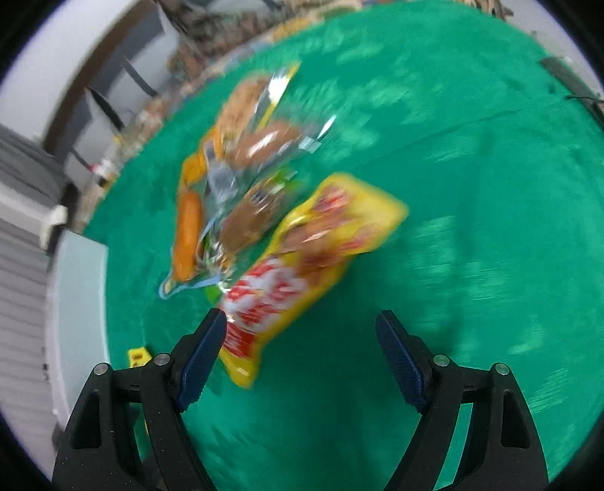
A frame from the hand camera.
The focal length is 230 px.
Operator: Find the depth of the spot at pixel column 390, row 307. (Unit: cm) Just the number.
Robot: 11.3
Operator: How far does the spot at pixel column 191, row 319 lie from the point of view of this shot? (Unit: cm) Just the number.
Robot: 17.0
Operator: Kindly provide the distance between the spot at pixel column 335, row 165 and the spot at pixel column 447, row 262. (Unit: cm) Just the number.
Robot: 9.6
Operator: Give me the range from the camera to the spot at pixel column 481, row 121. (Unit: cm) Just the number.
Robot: 11.2
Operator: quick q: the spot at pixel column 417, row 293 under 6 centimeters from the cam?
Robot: no
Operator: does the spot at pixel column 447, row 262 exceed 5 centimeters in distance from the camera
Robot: yes
